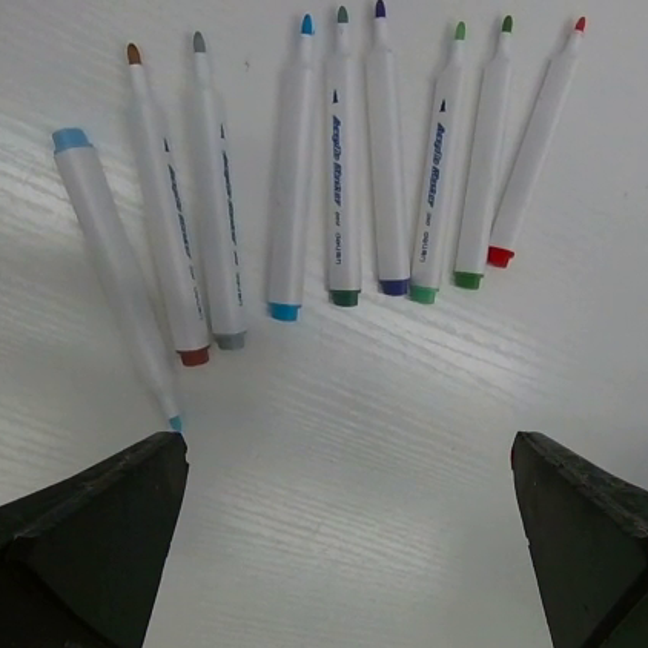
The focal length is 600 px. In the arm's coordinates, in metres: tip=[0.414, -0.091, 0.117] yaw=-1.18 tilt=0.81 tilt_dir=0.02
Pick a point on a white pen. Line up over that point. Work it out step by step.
White pen: at (154, 157)
Spot straight below the gripper: (268, 383)
Offset right in the picture ~ -0.040 m
Offset up in the picture ~ 0.084 m
Picture right, in the arm's axes = (cos(yaw), sin(yaw)) = (cos(-1.18), sin(-1.18)) = (0.381, -0.925)
Picture up, in the arm's axes = (-sin(yaw), cos(yaw)) = (0.925, 0.381)
Move = offset right * picture right + offset up * picture up = -0.040 * (0.381, -0.925) + 0.084 * (0.925, 0.381) = (0.062, 0.069) m
New position = tip + move = (0.414, -0.091) + (0.062, 0.069) = (0.476, -0.022) m
Distance to move = sqrt(0.062**2 + 0.069**2) = 0.093 m
Lined up before the move (within 0.02 m)? 0.093 >= 0.02, so no
